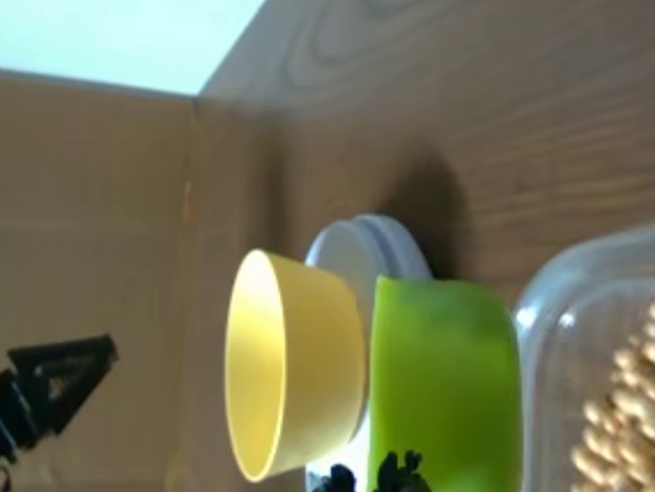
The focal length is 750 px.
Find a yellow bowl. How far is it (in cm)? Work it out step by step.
Pixel: (297, 343)
Edges: (295, 263), (295, 467)
Apparent size = 467 - 263 = 204 px
True size: about 9.9 cm
Distance from the camera = focal length * true size / apparent size = 750 * 9.9 / 204 = 36.4 cm
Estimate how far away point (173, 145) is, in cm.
116.2
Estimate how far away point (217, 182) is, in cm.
96.2
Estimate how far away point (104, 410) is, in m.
1.128
